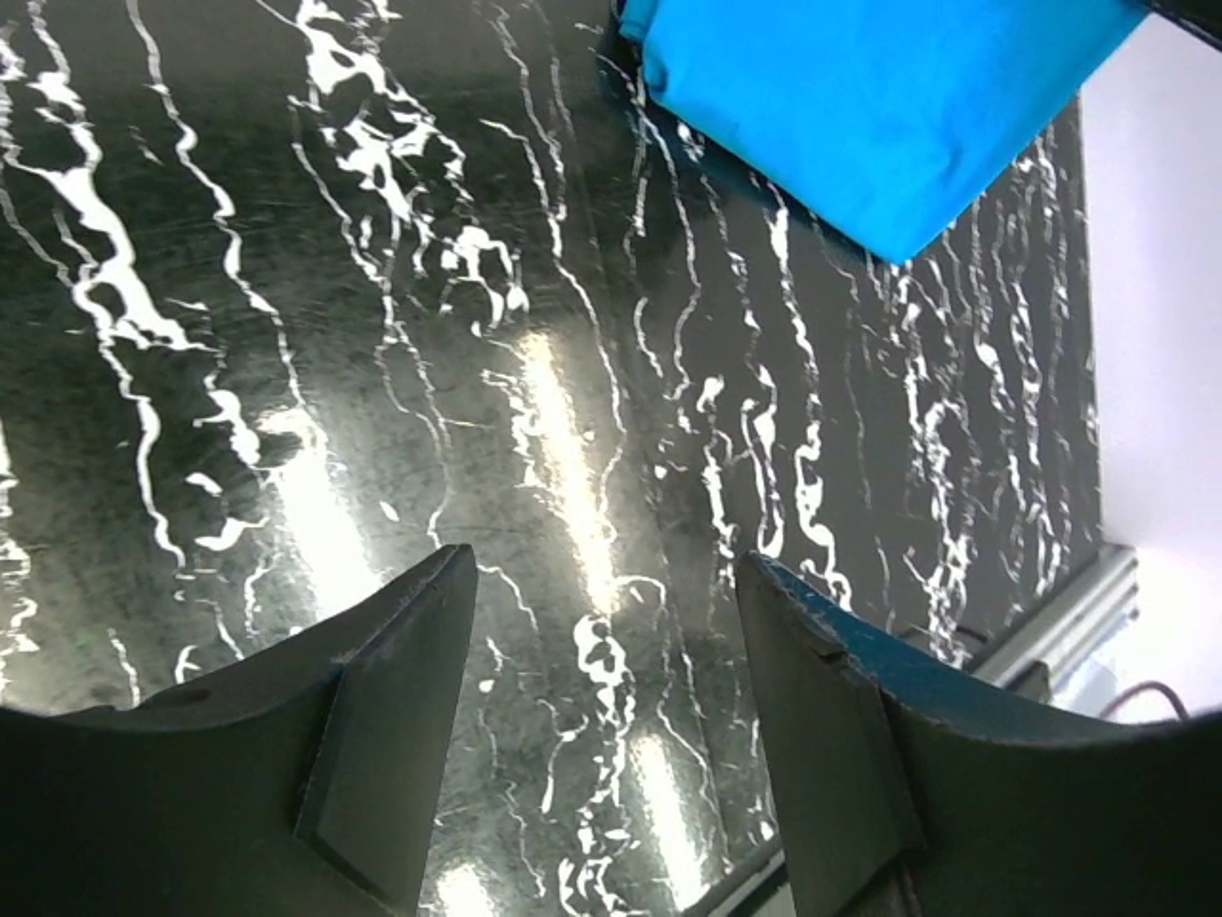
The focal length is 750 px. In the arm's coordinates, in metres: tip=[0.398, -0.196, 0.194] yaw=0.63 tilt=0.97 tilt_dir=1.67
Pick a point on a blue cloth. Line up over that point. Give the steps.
Blue cloth: pixel (884, 109)
Where the gripper would land: (339, 483)
Gap right in the picture ~ 0.274 m
Gap up in the picture ~ 0.194 m
Picture right, in the arm's axes = (cos(yaw), sin(yaw)) = (cos(0.63), sin(0.63)) = (0.808, 0.589)
Picture up, in the arm's axes = (-sin(yaw), cos(yaw)) = (-0.589, 0.808)
Move = gap right * picture right + gap up * picture up = 0.274 * (0.808, 0.589) + 0.194 * (-0.589, 0.808) = (0.107, 0.318) m
Goal = tip + move = (0.398, -0.196) + (0.107, 0.318) = (0.505, 0.122) m
Length of the move = sqrt(0.107**2 + 0.318**2) = 0.336 m
Already lined up (within 0.02 m)? 0.336 >= 0.02, so no
